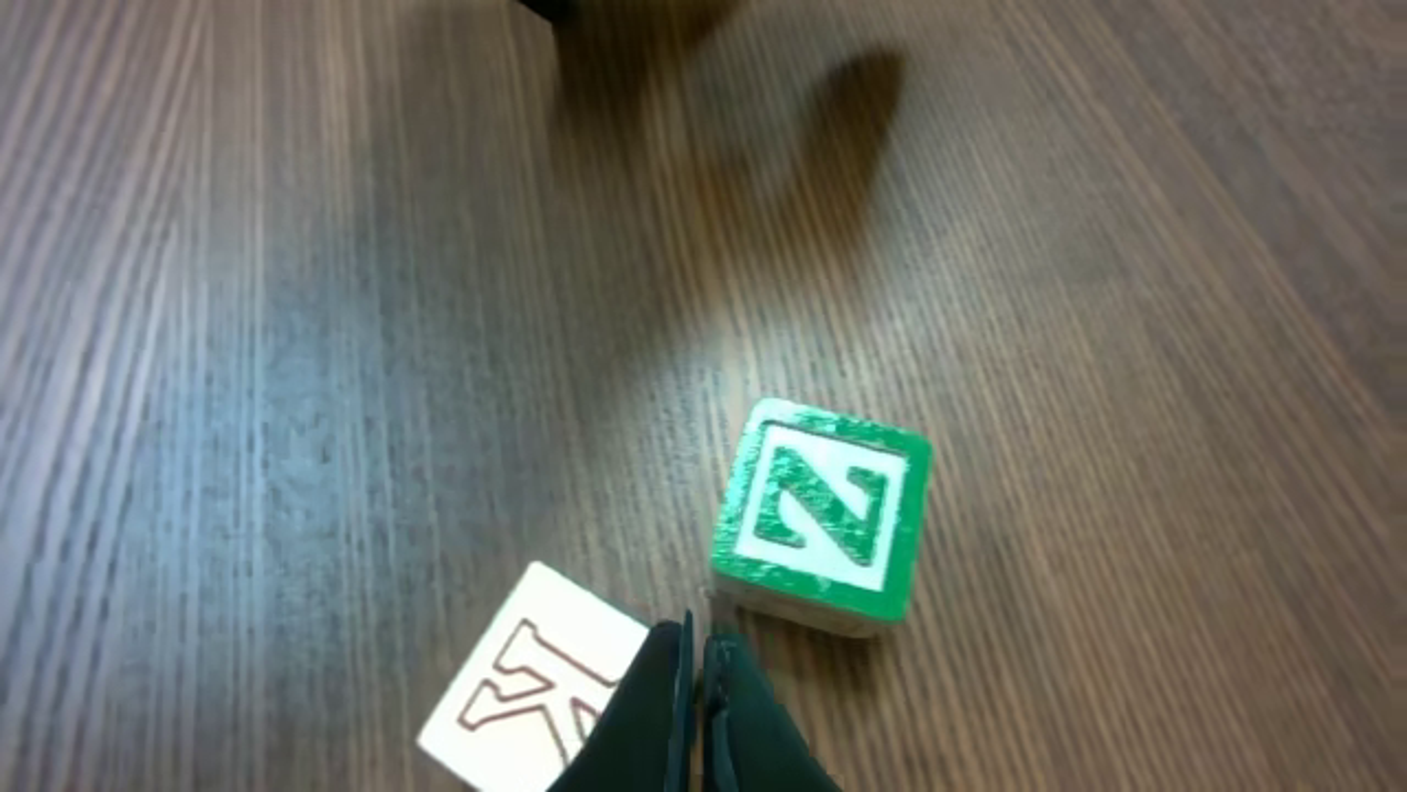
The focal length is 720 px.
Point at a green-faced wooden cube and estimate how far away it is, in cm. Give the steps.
Position in the image: (818, 529)
Edges: (726, 495), (918, 543)
Size in the image = sqrt((918 - 726)**2 + (543 - 495)**2) = 198 px
Real size ~ 3.0 cm
Distance = focal length * real size / size in the image = 720 * 3.0 / 198 = 10.9 cm
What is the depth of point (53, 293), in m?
0.17
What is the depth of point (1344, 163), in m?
0.17
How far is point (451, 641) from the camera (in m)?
0.13
